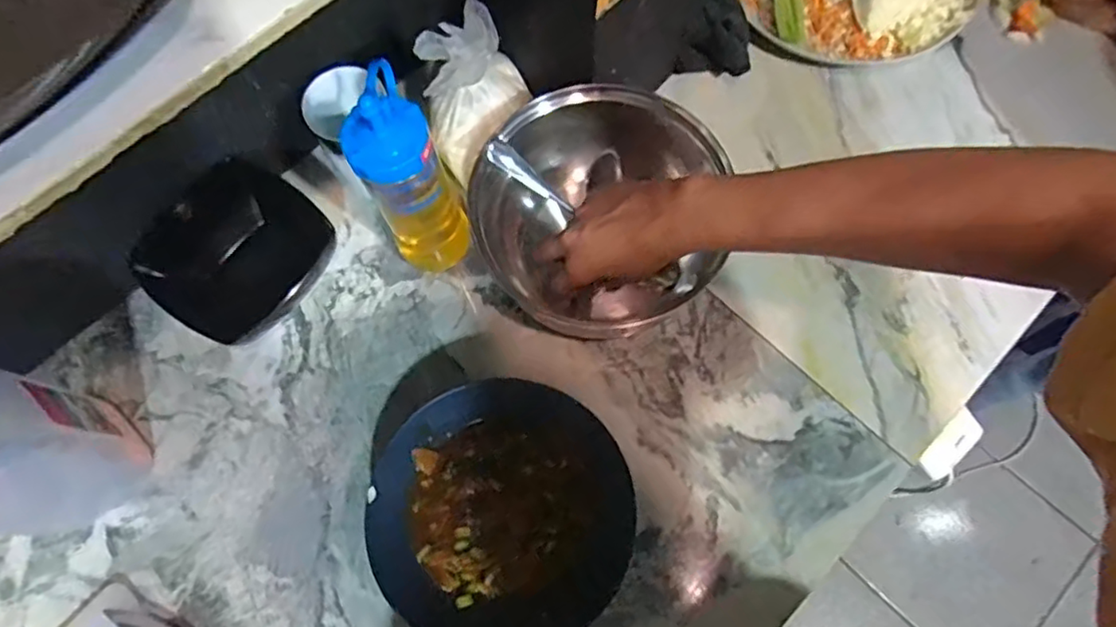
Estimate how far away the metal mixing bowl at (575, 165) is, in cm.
53.9
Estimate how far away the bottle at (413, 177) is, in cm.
49.9
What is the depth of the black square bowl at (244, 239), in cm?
55.7
